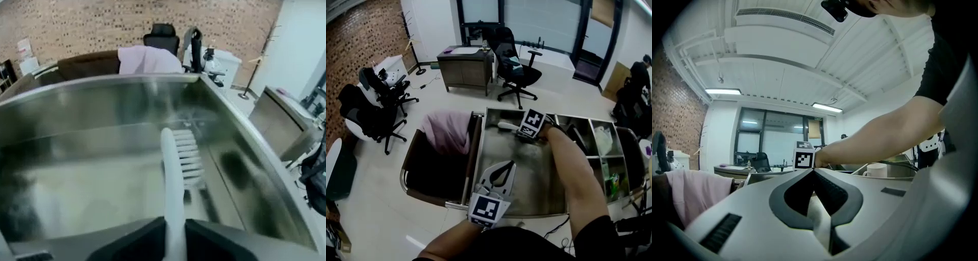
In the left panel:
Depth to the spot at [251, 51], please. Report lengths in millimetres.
2562
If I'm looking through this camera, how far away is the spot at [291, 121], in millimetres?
998
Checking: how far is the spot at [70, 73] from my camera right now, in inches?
15.9
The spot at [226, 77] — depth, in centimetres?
268.2
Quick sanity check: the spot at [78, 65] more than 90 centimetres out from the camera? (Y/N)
N
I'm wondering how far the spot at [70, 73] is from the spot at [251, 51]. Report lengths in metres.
3.620
